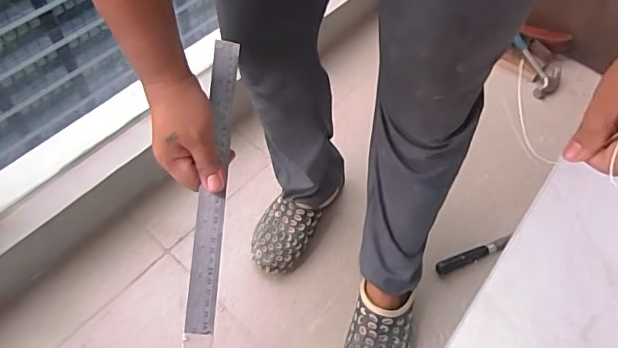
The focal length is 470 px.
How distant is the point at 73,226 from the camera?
0.870m

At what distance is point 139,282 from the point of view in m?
0.889

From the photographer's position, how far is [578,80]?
1242mm

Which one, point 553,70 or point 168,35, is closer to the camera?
point 168,35

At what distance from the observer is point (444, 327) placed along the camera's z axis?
87.8 cm

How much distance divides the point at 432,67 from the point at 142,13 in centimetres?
30.6

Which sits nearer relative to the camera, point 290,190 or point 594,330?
point 594,330

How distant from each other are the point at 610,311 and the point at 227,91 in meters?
0.464

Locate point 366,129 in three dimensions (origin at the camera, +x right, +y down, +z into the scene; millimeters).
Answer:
(135, -106, 1122)

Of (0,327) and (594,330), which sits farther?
(0,327)

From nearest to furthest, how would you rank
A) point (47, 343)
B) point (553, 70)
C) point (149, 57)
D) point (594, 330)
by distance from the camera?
1. point (149, 57)
2. point (594, 330)
3. point (47, 343)
4. point (553, 70)

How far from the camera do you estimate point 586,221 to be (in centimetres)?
55.6

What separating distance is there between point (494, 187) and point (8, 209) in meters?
0.983

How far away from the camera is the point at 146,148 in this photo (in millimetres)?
989

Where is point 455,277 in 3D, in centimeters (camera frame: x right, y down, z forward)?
(28.0, 20.0, 92.9)

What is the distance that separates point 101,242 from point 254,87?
1.554ft

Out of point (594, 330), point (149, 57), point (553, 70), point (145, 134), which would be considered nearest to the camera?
point (149, 57)

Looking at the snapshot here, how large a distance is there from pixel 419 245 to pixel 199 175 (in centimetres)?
44.6

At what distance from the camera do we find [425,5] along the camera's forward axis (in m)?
0.492

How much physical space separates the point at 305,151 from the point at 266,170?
225mm

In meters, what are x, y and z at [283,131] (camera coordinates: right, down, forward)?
(-0.042, -0.069, 0.764)

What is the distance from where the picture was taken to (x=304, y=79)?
2.219ft

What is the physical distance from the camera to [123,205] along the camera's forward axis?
37.25 inches
